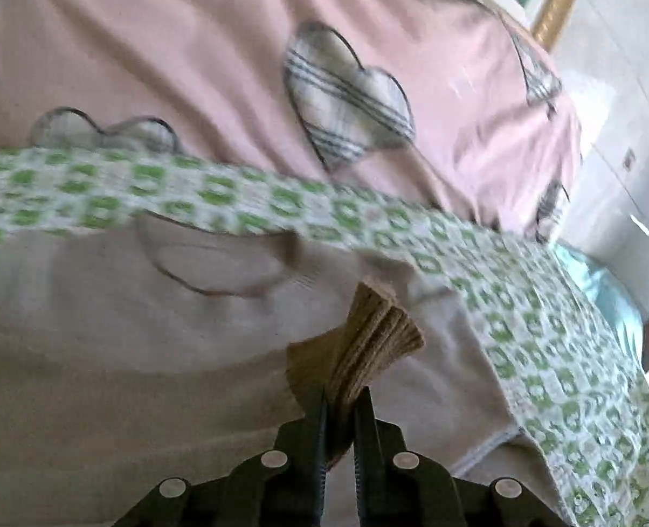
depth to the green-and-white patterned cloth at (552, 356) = 352 millimetres.
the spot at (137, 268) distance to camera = 237 millimetres.
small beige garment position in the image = (142, 346)
